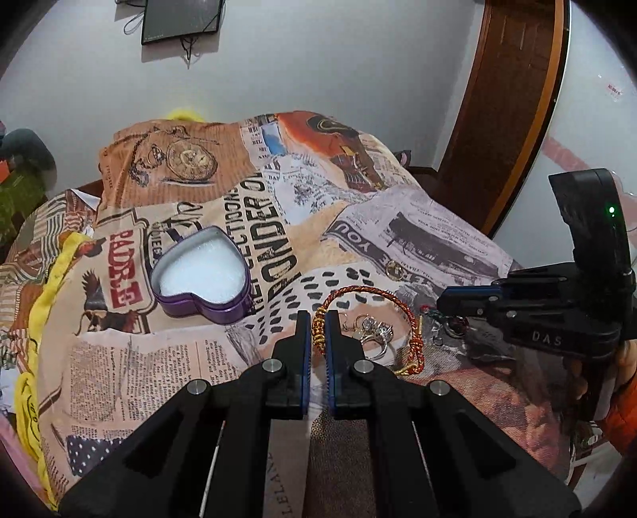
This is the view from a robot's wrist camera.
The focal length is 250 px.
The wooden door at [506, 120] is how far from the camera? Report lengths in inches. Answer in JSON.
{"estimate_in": 46.7}
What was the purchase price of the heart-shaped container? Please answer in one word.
Unknown
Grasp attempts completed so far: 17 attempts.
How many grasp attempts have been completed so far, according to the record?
According to the record, 17 grasp attempts have been completed so far.
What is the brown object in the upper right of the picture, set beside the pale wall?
It is a wooden door.
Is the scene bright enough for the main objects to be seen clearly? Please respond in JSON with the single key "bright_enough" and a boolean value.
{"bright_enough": true}
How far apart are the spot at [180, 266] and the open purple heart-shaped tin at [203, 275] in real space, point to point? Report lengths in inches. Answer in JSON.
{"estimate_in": 1.2}
